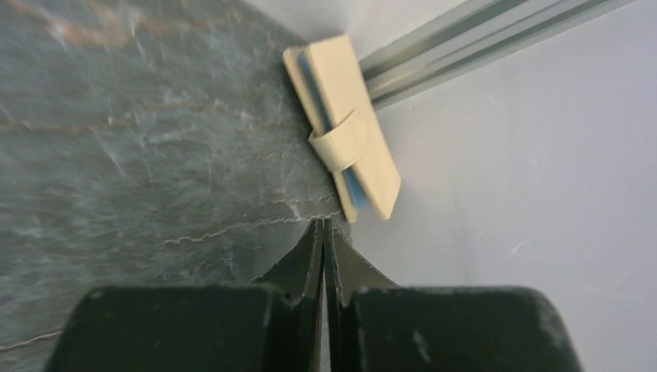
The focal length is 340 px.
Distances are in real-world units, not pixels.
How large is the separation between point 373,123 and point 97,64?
151 mm

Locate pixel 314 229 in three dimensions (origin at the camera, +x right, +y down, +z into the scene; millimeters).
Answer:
(-5, 16, 127)

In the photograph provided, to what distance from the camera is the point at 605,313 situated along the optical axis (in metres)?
0.153

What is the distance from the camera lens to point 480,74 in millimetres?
218

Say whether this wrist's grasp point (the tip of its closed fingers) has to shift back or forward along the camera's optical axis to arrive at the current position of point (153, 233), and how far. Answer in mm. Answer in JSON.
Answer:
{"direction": "back", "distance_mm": 30}

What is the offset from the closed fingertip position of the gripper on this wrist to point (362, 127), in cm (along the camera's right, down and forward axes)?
(2.2, -5.3, 4.9)

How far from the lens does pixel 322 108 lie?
18.4cm

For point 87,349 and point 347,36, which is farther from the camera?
point 347,36

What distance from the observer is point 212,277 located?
0.437 feet

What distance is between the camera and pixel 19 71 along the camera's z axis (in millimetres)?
101

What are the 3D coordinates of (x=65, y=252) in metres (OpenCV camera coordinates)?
(-0.079, 0.020, 0.100)

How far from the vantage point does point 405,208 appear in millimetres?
229

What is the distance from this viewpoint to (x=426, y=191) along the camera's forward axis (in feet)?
0.733

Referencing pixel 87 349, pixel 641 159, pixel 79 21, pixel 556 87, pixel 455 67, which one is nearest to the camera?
pixel 87 349

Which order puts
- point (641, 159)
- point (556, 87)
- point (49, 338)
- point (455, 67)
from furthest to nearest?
point (455, 67)
point (556, 87)
point (641, 159)
point (49, 338)

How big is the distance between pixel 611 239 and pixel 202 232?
0.187 m

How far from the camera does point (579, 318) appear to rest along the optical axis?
0.159 metres

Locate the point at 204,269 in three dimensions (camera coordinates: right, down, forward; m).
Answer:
(-0.048, 0.032, 0.131)

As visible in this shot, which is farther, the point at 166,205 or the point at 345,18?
the point at 345,18

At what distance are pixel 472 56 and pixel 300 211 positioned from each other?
14.6 centimetres

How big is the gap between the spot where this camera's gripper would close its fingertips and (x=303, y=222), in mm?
32

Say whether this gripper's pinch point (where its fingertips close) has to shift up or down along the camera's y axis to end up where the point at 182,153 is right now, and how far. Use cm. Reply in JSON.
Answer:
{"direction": "up", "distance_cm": 3.1}

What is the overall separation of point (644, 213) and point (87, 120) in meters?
0.231

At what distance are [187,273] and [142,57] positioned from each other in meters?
0.086

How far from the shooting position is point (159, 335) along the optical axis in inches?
1.21

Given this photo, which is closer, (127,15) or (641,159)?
(127,15)

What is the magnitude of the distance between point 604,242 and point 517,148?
65 millimetres
